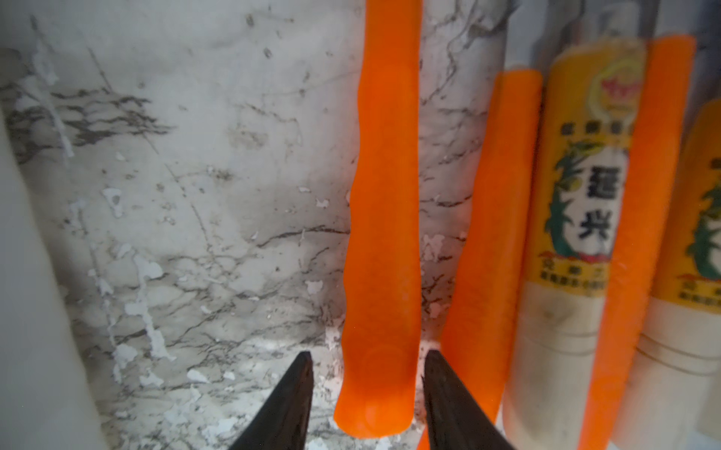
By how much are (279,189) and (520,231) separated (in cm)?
8.2

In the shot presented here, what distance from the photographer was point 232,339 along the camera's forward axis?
10.4 centimetres

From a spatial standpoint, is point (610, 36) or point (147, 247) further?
point (147, 247)

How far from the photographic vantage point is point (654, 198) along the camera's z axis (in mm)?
81

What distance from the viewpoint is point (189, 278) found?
97mm

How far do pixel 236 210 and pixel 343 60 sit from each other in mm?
60

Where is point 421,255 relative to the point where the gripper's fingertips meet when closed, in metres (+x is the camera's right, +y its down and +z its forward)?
(0.022, -0.039, 0.002)

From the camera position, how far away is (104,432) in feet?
0.374

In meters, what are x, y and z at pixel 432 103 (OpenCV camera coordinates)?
(0.023, -0.037, 0.084)

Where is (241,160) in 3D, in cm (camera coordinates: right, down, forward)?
(-4.1, -2.0, 8.6)

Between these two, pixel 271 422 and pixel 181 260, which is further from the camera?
pixel 181 260

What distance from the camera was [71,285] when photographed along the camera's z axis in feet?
0.314

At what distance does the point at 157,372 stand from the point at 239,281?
0.182 ft

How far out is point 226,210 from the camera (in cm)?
9.0

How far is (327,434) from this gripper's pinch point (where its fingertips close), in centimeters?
5.1

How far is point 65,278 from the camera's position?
0.311 feet

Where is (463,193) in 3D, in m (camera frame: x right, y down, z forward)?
(0.037, -0.010, 0.092)

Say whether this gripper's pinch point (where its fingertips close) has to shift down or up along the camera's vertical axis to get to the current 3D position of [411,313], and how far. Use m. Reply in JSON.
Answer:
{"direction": "up", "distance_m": 0.023}

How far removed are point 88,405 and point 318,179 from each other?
12.3 cm

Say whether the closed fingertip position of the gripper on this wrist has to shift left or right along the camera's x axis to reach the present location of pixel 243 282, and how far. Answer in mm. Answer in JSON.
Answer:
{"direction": "left", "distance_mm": 47}

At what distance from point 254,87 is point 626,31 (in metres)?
0.105

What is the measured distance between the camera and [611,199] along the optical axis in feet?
0.229

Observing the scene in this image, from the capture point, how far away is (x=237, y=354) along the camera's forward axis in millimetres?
106

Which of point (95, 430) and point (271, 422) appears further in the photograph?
point (95, 430)

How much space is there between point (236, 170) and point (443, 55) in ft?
0.253
